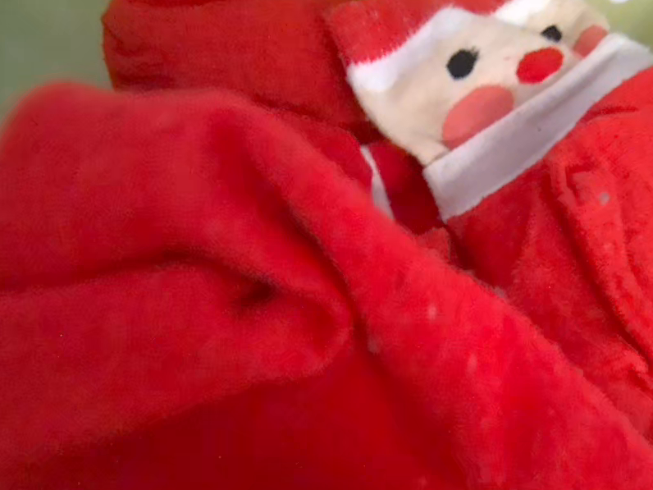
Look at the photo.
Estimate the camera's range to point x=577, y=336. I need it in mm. Around 102 mm.
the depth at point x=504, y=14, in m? It's 0.159 m away.
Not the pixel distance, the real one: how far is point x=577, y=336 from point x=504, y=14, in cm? Around 9.5 cm, point to point.
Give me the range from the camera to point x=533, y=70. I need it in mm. That's 143 mm.
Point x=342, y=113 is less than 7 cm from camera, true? no
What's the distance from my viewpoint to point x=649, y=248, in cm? 10.3 cm.
